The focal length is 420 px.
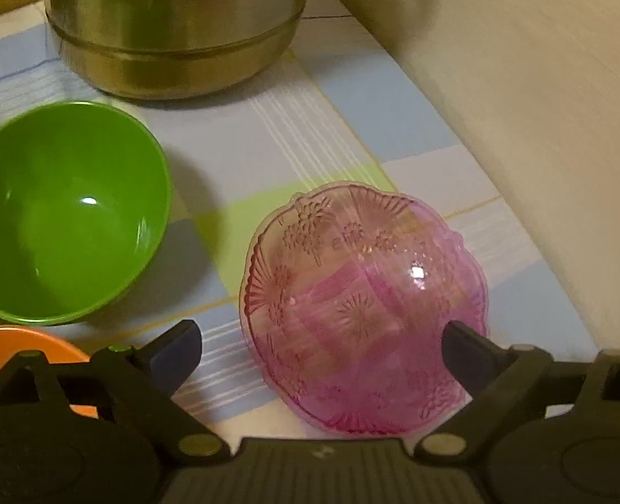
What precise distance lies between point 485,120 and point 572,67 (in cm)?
11.8

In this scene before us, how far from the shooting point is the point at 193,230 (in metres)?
0.311

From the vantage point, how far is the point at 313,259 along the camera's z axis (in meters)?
0.312

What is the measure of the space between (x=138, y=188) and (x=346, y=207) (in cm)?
15.2

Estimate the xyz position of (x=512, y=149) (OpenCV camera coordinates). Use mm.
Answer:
(203, -101, 375)

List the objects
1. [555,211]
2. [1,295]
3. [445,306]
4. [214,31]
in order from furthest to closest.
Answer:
[555,211] > [445,306] > [214,31] > [1,295]

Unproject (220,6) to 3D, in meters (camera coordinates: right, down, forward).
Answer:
(-0.064, -0.171, 0.252)

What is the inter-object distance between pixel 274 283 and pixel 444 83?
297 millimetres

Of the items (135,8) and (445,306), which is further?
(445,306)

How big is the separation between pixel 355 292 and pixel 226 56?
0.697 ft

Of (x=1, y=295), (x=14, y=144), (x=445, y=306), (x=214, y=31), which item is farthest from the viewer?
(x=445, y=306)

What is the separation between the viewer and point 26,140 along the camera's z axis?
23.2 cm

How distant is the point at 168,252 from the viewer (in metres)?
0.299

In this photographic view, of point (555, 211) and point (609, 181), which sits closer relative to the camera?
point (609, 181)

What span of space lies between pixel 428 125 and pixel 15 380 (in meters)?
0.428

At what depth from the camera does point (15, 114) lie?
30.5cm

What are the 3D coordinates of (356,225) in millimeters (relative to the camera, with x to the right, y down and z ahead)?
(36, -20, 320)

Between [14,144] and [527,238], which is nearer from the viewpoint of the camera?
[14,144]

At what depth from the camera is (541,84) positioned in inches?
12.45

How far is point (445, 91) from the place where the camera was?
0.418m

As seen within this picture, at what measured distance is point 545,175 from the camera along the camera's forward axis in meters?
0.352

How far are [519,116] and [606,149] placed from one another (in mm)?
97

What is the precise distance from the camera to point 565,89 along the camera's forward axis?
0.977 ft
